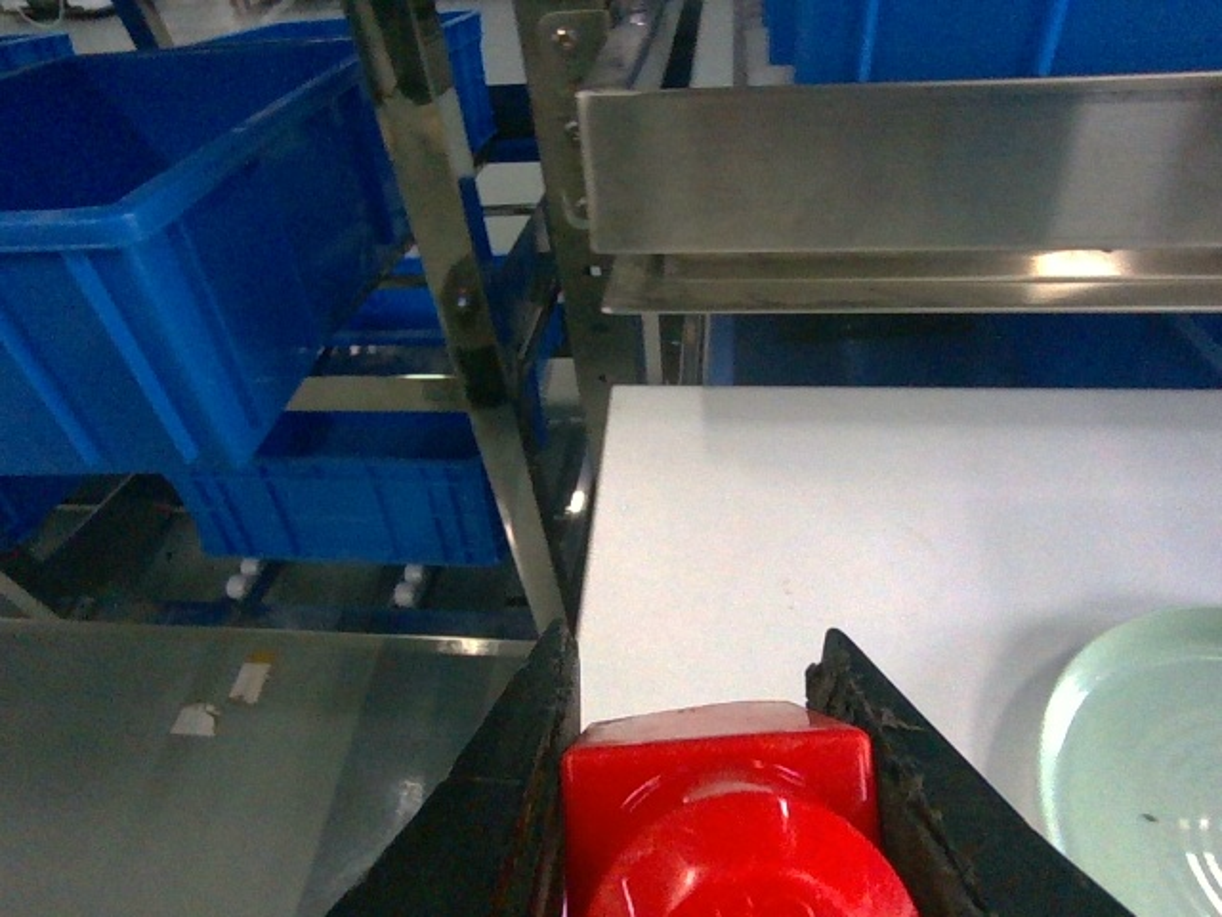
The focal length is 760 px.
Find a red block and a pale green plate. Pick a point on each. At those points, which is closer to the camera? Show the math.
Red block: pixel (728, 810), depth ~ 6.8 cm
Pale green plate: pixel (1131, 744), depth ~ 28.8 cm
Compare the depths: 6.8 < 28.8
Answer: red block
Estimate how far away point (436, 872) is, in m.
0.06
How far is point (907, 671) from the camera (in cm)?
31.8
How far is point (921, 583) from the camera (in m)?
0.35
